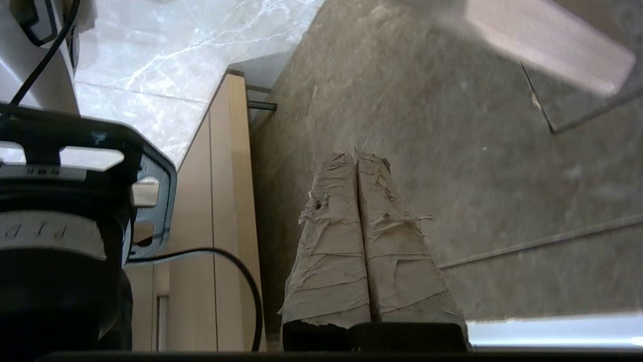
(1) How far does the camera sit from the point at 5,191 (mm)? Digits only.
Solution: 195
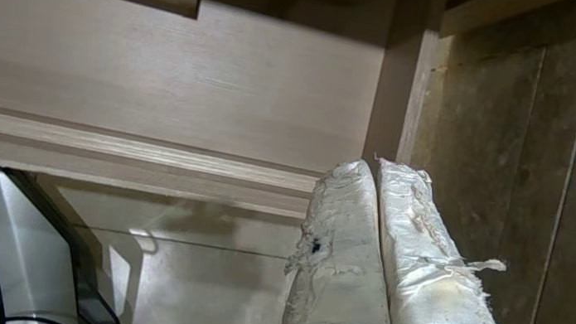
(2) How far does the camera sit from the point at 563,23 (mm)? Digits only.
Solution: 568
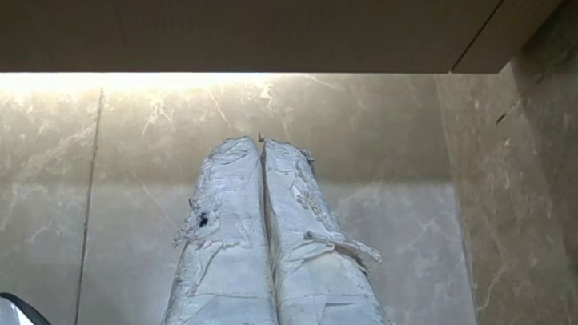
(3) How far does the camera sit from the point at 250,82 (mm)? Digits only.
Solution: 879
